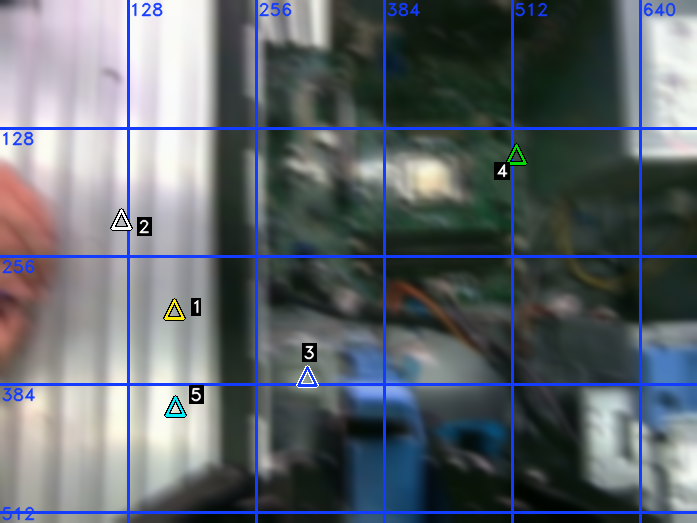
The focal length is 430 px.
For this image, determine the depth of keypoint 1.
41.8 cm.
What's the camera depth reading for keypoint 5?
41.2 cm.
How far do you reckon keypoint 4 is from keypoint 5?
41.7 cm.
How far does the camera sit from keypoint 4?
43.2 cm.
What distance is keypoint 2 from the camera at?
42.1 cm.
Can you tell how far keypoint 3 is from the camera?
41.7 cm.
